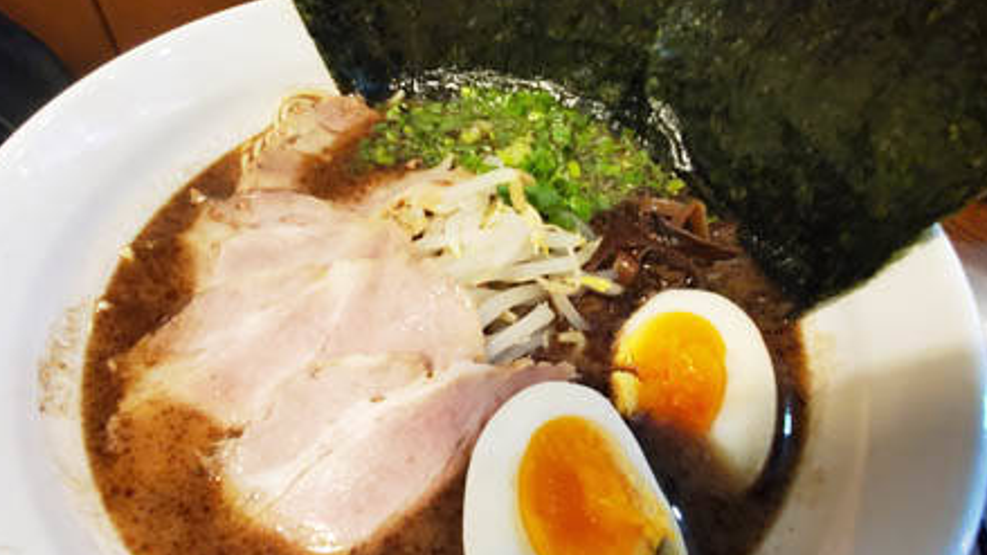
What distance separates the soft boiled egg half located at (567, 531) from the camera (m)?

about 0.152m

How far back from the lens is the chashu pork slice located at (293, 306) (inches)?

about 7.5in

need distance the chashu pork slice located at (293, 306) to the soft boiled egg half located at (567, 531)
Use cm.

about 8.0cm

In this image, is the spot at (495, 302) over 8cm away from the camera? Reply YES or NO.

YES

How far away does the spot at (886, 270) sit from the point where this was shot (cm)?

about 17.5cm

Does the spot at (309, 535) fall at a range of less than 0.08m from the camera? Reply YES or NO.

NO

